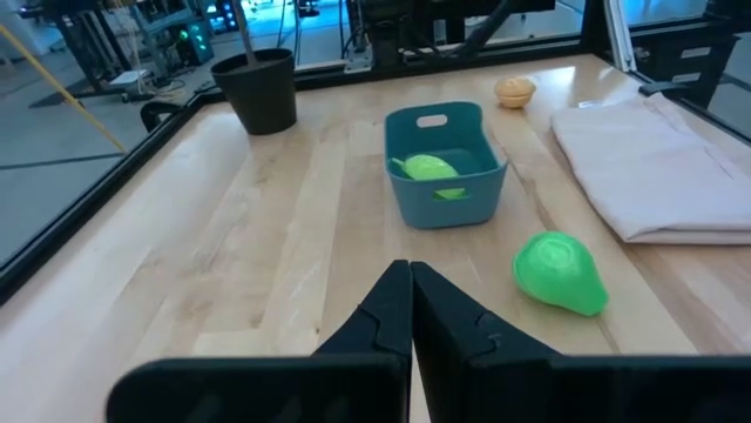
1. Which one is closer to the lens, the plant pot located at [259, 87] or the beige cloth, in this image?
beige cloth
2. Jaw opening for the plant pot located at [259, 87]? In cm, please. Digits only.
9.5
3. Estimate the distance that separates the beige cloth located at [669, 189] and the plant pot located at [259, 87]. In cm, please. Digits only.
48.5
